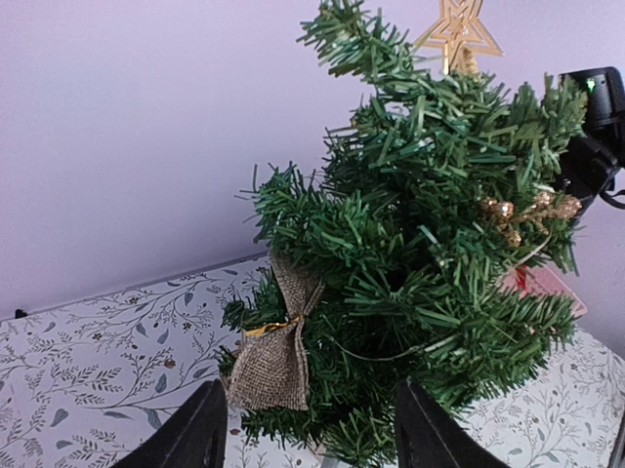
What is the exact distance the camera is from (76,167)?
390mm

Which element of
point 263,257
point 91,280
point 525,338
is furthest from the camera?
point 263,257

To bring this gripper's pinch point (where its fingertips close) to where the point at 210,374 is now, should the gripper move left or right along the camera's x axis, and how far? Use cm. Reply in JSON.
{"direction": "left", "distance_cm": 13.1}

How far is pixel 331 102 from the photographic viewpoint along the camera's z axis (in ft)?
1.960

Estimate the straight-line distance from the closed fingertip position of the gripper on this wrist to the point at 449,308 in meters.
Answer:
0.070

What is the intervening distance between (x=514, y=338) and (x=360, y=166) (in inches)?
5.72

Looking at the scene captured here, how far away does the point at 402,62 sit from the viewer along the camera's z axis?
0.454 ft

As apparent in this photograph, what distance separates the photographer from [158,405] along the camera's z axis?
0.343 m

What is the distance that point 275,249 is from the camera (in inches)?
7.90

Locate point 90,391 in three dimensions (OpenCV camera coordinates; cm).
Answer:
(-28.4, 21.0, 33.1)

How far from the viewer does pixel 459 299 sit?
12.7 centimetres

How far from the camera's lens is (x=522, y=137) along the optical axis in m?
0.134

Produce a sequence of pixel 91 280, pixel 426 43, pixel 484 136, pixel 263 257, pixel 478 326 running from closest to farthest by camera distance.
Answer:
pixel 478 326 → pixel 484 136 → pixel 426 43 → pixel 91 280 → pixel 263 257

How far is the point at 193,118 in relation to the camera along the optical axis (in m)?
0.466

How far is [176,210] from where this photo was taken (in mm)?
522

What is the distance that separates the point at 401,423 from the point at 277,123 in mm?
534

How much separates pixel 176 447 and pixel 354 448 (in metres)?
0.118

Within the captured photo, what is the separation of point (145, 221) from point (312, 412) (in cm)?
44.2

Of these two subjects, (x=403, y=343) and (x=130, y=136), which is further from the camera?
(x=130, y=136)

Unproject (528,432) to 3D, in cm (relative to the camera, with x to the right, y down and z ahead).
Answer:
(31.4, 29.1, 34.4)

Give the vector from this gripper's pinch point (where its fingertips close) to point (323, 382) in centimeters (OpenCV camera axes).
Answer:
(0.7, 2.6, 6.4)

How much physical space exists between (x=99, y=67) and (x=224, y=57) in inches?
7.29

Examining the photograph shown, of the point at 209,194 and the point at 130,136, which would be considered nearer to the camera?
the point at 130,136

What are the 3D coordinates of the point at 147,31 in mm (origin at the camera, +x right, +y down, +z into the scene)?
(-219, -269, 360)

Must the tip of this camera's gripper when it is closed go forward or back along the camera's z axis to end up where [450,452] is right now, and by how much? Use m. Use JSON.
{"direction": "back", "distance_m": 0.038}

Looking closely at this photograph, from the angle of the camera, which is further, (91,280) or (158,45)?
(91,280)

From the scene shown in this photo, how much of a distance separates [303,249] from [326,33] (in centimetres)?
10.9
